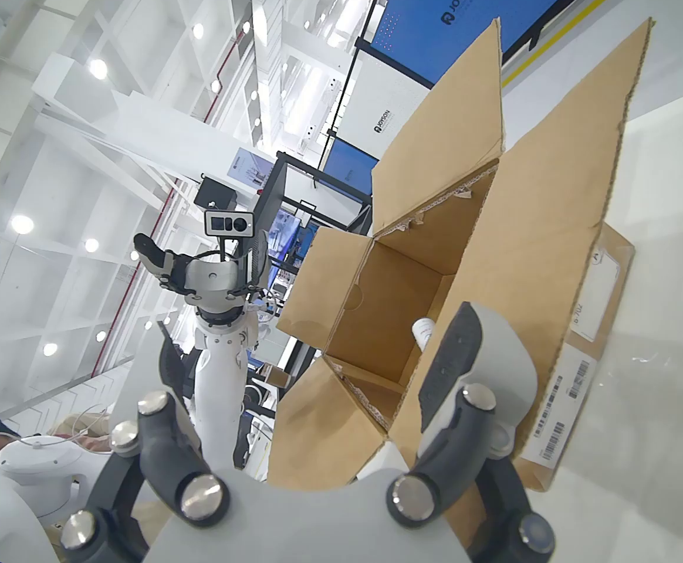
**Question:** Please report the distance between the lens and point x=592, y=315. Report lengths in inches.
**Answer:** Its depth is about 9.4 in.

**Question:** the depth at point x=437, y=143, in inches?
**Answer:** I'd say 11.8 in.

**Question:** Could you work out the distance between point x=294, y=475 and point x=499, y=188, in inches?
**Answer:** 11.5 in

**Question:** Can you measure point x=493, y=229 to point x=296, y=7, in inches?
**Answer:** approx 291.8 in

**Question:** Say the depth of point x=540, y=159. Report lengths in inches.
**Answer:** 7.2 in or so.

